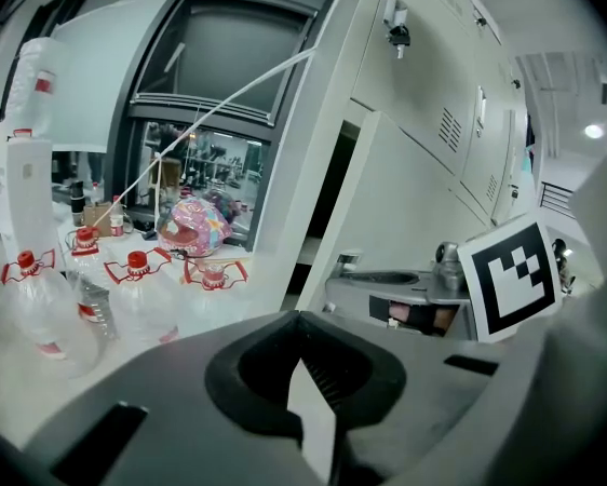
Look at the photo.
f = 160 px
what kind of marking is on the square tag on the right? it has a black and white blocky pattern, like a fiducial marker.
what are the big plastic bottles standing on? a white surface by a window
i need the depth for point (x=299, y=184)
In inches, please. 7
Check which of the door located at (x=388, y=204) and point (x=245, y=189) is farther from the camera. point (x=245, y=189)
Point (x=333, y=104) — depth? In inches, please. 6
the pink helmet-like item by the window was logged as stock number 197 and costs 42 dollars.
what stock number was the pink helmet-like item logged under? it was logged as stock number 197.
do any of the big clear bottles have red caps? yes, several of the big clear bottles have red caps.
